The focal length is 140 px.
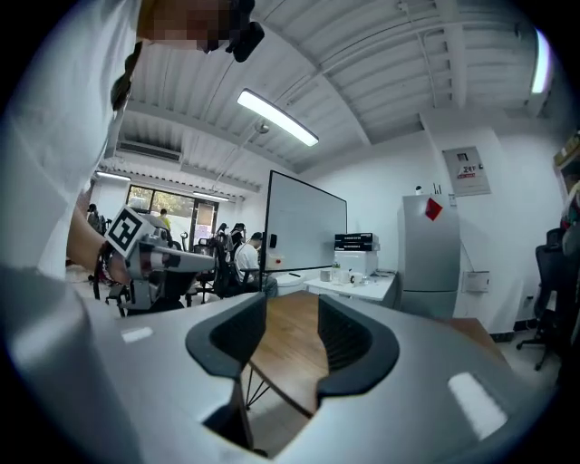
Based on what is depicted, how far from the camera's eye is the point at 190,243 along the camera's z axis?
13.425 ft

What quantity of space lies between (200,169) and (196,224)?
195.3cm

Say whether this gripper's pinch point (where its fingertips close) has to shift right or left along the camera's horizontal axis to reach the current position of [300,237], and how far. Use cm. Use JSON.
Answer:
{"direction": "right", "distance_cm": 8.0}

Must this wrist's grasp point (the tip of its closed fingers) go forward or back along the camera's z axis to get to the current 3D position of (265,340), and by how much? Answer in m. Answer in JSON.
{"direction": "forward", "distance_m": 0.254}

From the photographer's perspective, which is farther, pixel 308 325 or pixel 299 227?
pixel 299 227

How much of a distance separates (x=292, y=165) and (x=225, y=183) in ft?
7.075

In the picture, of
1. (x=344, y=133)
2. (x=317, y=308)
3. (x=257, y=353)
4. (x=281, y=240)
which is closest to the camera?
(x=257, y=353)

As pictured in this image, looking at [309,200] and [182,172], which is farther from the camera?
[182,172]

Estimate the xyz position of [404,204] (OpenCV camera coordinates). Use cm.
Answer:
(100.7, -21.6, 102.0)

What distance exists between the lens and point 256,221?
4183 millimetres

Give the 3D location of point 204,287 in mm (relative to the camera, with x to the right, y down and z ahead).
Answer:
(-1595, 1073, 2096)

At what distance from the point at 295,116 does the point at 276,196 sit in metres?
1.578

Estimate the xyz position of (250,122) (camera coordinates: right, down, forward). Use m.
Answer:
(-0.705, -1.762, 1.890)

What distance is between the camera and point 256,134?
2.196 m

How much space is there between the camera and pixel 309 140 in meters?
1.755

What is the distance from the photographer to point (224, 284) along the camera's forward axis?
1500 mm

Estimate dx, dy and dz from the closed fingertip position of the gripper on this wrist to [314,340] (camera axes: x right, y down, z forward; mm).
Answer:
(76, 312, 262)

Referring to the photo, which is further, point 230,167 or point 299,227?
point 230,167

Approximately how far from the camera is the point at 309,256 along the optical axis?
136.5 cm

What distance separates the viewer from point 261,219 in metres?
3.973

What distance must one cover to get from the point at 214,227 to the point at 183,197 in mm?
1617

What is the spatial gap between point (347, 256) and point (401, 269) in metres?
0.622

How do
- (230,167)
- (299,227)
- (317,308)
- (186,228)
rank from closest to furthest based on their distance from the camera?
(317,308) < (299,227) < (230,167) < (186,228)

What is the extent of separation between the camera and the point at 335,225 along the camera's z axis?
1677 mm

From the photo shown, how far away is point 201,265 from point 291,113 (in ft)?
7.789

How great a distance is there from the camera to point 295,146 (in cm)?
249.4

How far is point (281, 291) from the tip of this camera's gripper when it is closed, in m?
2.181
